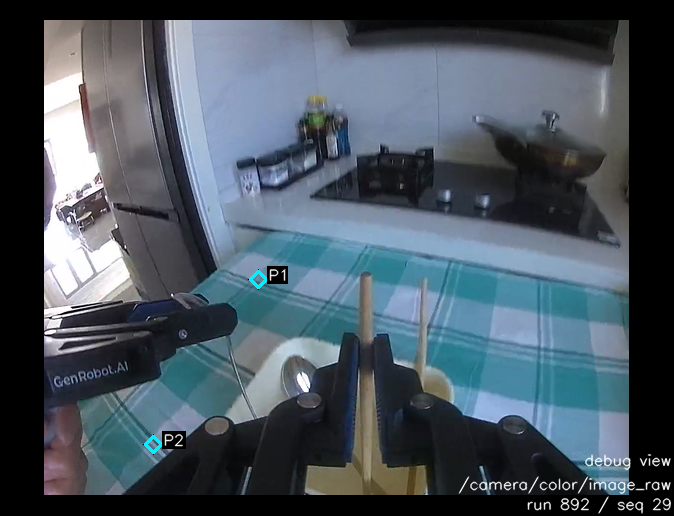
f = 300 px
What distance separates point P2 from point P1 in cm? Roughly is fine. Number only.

37

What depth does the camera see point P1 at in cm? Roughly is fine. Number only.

58

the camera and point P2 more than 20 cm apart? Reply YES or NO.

YES

